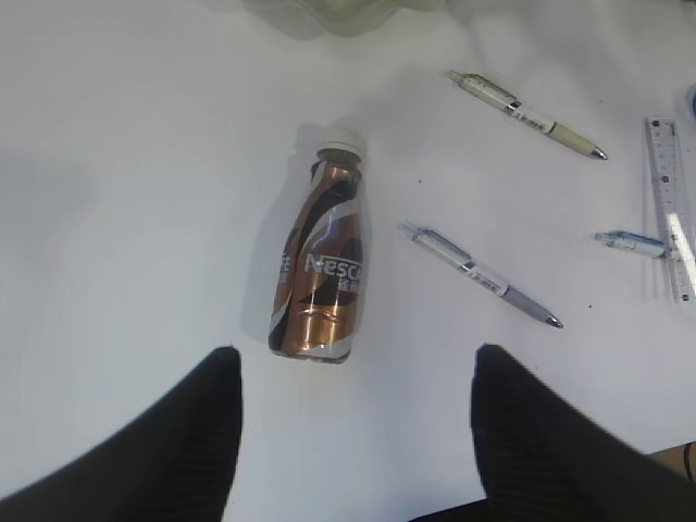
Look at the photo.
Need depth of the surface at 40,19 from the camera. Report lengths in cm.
39.3
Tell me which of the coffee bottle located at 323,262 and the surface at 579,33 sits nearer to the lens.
coffee bottle located at 323,262
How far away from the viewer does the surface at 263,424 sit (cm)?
38.9
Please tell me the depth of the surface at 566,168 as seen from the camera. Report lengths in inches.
17.5
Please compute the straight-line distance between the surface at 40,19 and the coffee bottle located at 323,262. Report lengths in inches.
10.9
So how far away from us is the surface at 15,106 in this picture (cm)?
38.5
